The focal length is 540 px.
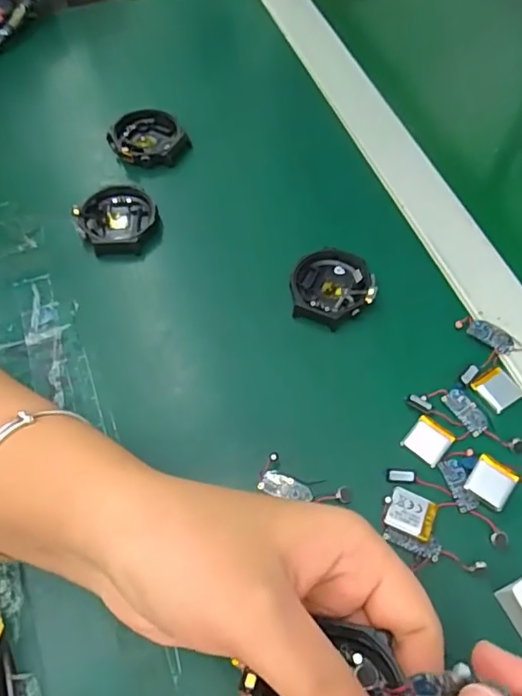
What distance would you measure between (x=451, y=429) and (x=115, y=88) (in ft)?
1.35

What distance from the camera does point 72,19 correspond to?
1.657ft

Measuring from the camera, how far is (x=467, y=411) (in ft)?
0.94

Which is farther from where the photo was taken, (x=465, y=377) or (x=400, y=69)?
(x=400, y=69)

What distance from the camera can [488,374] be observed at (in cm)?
29.5

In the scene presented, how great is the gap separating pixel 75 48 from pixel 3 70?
0.221 feet

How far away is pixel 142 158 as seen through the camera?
0.39 metres

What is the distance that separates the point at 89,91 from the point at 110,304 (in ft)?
0.83

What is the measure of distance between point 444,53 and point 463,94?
11.6cm

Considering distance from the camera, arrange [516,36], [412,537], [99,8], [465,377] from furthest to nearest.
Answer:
[516,36], [99,8], [465,377], [412,537]

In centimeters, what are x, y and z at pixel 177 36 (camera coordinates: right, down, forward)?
(-7.5, -28.5, 52.4)

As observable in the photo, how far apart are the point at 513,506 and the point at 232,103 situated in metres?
0.42

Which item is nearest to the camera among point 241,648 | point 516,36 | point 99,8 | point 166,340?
point 241,648

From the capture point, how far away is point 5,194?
39.1cm

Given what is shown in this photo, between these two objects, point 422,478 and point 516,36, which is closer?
point 422,478

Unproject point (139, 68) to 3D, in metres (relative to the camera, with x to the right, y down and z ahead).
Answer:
(-0.107, -0.247, 0.509)

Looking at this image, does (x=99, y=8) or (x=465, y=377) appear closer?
(x=465, y=377)

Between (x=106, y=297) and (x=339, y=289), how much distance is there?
0.14 metres

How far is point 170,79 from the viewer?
51.6 cm

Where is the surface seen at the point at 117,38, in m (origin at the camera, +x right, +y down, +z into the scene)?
(-0.127, -0.277, 0.516)

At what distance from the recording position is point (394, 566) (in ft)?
0.56

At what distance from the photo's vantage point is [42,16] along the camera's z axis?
48.7 cm

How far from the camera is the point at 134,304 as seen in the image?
1.109 feet
